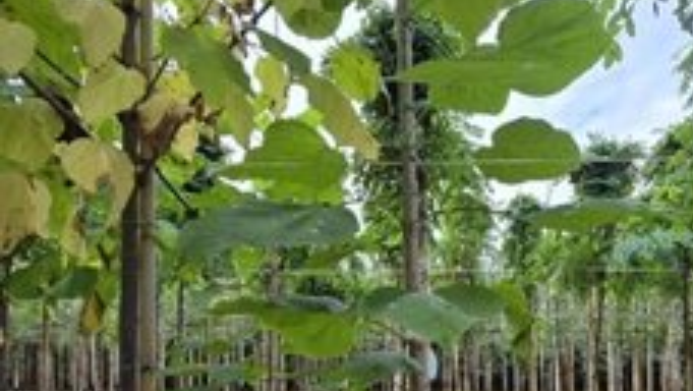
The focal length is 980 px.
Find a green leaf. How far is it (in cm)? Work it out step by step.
Position in the image: (520, 56)
Opposite edges: (431, 96), (599, 19)
Size in pixels = √((599 - 431)² + (96 - 19)²) = 185 px
Actual size ≈ 23.9 cm
Distance = focal length × actual size / size in pixels = 980 × 23.9 / 185 = 126.6 cm
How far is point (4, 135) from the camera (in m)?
1.27
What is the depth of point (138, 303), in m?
1.57
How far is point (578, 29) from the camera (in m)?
1.28
